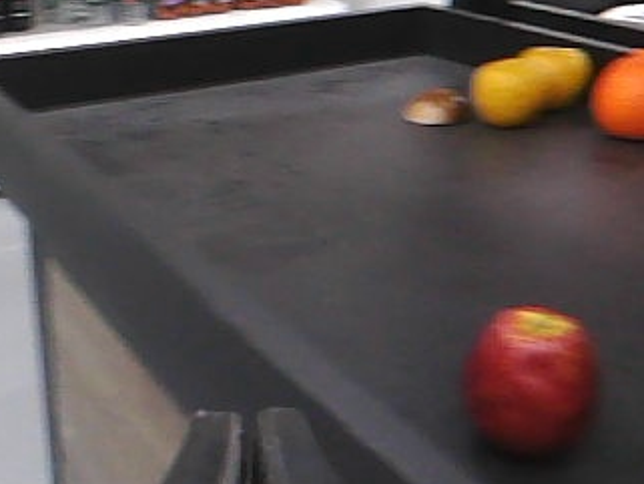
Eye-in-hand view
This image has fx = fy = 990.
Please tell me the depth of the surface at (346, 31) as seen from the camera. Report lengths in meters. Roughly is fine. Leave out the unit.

1.44

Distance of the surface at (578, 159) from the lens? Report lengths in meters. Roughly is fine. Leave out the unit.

1.05

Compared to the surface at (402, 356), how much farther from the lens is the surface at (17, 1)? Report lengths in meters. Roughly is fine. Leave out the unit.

2.16

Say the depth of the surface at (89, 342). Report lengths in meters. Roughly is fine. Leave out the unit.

1.09

